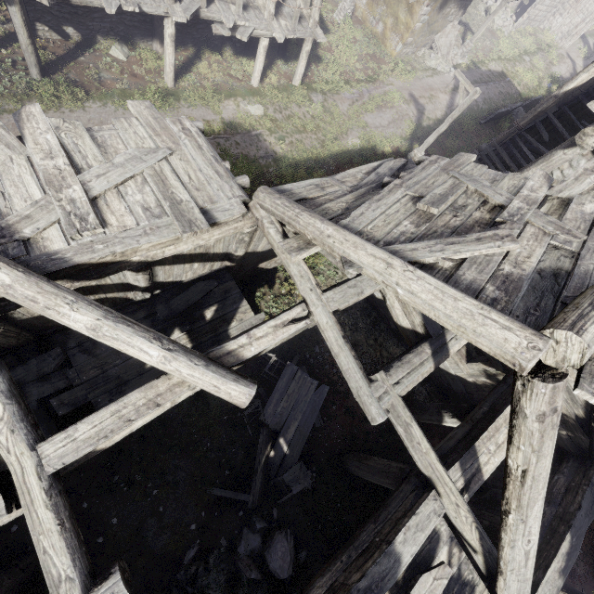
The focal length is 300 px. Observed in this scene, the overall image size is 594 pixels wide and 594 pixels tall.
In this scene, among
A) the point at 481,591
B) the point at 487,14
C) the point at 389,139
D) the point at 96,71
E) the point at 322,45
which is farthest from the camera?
the point at 487,14

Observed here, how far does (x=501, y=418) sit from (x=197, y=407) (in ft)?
24.7

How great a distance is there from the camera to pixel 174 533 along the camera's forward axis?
7039 mm

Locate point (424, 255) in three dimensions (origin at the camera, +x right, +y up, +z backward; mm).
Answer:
(1835, 594, -4270)

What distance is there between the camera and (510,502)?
12.6 ft

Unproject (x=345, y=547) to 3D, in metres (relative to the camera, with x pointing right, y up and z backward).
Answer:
(0.82, -4.21, -5.00)

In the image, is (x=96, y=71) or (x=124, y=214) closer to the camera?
(x=124, y=214)

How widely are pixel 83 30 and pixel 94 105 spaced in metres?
3.73

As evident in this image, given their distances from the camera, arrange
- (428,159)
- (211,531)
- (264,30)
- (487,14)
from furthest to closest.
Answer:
(487,14) > (264,30) > (211,531) > (428,159)

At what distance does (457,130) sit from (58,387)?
83.9ft

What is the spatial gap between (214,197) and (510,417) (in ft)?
18.5

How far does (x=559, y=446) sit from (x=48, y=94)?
1952 centimetres

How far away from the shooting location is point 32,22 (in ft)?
36.5

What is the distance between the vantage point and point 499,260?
4.20 m

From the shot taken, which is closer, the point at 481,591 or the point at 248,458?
the point at 481,591

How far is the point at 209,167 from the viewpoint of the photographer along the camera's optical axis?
6.00 metres

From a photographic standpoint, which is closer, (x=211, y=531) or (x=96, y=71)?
(x=211, y=531)

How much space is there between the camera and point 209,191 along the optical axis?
566 centimetres

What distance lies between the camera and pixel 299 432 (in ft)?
27.6

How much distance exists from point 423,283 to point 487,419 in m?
4.66

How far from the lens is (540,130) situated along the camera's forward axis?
12945 millimetres

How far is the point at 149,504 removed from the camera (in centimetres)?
718

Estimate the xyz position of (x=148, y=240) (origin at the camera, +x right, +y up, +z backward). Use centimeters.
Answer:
(-249, 94, -496)
